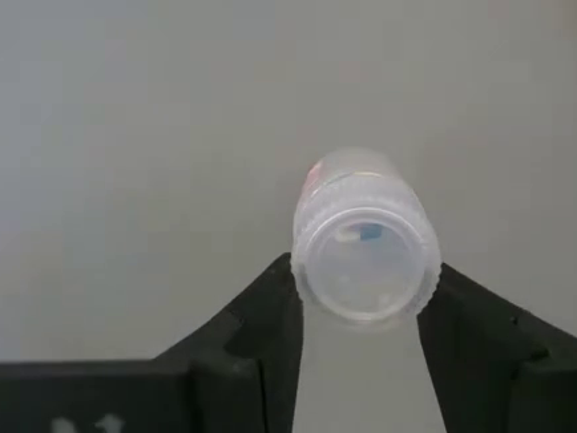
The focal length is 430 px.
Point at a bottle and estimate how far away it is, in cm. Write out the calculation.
Pixel: (366, 258)
Edges: (294, 238), (436, 238)
Size in pixels = 436 − 294 = 142 px
True size ≈ 2.8 cm
Depth = focal length × true size ÷ size in pixels = 430 × 2.8 ÷ 142 = 8.5 cm
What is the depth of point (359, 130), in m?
0.191
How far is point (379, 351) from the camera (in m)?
0.193
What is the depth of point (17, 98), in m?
0.170
